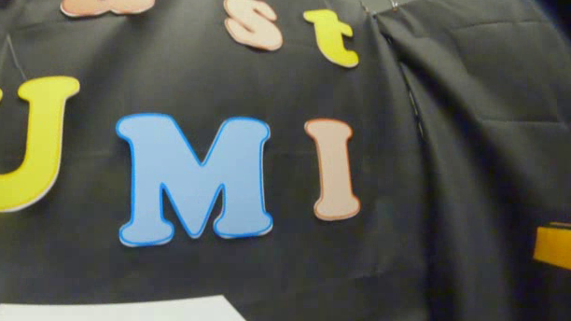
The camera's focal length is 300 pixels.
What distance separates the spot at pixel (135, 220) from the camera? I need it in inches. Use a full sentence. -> The spot at pixel (135, 220) has a depth from the camera of 21.3 inches.
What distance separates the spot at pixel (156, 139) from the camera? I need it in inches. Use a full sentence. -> The spot at pixel (156, 139) has a depth from the camera of 23.8 inches.
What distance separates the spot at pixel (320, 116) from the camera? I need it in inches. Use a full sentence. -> The spot at pixel (320, 116) has a depth from the camera of 34.5 inches.
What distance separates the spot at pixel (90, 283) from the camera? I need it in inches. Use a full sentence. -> The spot at pixel (90, 283) has a depth from the camera of 17.9 inches.
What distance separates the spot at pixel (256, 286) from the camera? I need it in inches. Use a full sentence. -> The spot at pixel (256, 286) has a depth from the camera of 25.5 inches.
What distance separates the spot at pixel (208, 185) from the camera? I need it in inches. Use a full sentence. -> The spot at pixel (208, 185) has a depth from the camera of 25.3 inches.
